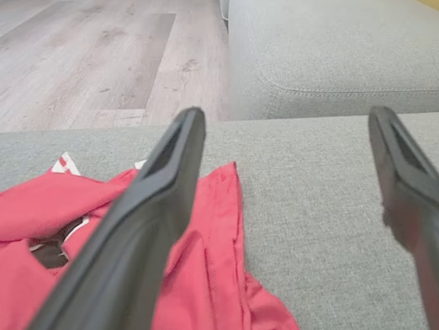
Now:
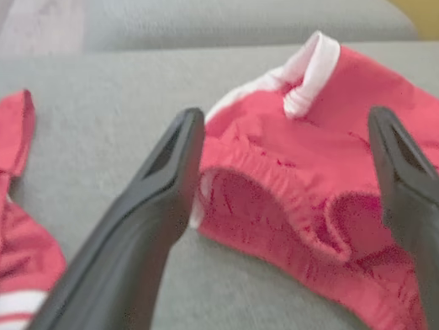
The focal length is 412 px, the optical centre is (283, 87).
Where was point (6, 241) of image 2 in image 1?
[251, 310]
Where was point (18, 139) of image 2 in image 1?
[235, 209]
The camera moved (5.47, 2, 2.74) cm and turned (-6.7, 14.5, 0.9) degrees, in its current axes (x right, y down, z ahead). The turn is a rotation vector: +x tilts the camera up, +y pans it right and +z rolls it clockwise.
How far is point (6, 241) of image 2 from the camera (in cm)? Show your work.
In image 1: (251, 310)
Lens distortion: too large to triangulate
Depth by eye ≈ 17.5 cm
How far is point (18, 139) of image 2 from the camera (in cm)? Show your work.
In image 1: (235, 209)
Lens distortion: too large to triangulate
Depth by eye ≈ 23.7 cm
